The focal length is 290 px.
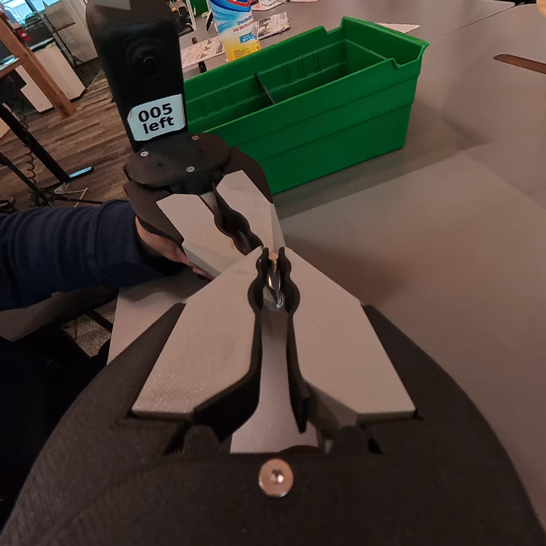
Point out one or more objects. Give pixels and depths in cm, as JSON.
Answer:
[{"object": "green bin", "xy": [303, 110], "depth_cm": 28.9}, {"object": "wipes canister", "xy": [228, 1], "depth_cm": 59.6}, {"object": "nut", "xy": [275, 300], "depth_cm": 15.4}]

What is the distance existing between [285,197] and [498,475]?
0.332 meters

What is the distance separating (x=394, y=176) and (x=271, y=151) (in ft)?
0.457

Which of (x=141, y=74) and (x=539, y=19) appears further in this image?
(x=539, y=19)

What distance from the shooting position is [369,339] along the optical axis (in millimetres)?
82

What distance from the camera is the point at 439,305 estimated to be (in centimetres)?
21.7

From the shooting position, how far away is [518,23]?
48.3 centimetres

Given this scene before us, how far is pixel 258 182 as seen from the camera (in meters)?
0.199

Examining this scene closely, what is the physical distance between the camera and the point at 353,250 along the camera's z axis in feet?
0.900

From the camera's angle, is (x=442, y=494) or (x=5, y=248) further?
(x=5, y=248)

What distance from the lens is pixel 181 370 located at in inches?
2.87

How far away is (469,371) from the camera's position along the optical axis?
184 mm

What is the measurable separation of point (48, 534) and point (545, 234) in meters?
0.321

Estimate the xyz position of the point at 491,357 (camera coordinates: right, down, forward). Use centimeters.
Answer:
(14.1, 5.4, 18.6)

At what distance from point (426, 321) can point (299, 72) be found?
415 mm

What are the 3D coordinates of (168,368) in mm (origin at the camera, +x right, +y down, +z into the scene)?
(-26, 24, 74)

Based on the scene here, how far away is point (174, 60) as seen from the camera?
178 millimetres

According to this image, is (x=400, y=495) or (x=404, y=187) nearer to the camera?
(x=400, y=495)
